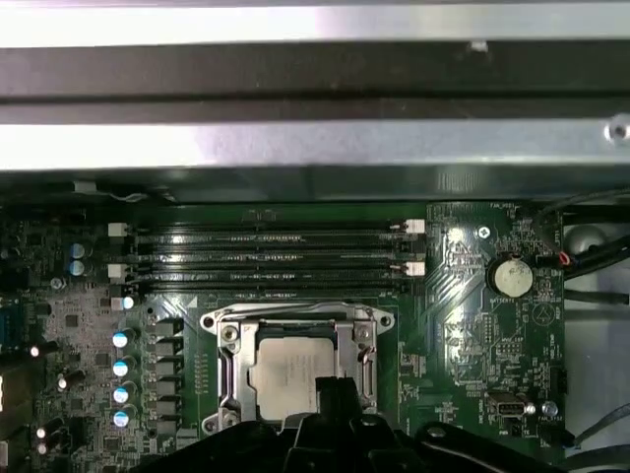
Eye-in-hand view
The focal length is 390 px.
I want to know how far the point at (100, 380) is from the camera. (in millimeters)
209 mm.
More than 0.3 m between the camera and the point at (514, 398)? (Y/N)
N.
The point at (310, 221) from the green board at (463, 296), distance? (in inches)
3.6 in.
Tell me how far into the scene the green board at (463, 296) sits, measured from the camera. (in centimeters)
20.7 cm.
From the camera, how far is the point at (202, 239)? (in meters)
0.207 m.
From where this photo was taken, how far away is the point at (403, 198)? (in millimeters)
200 mm.
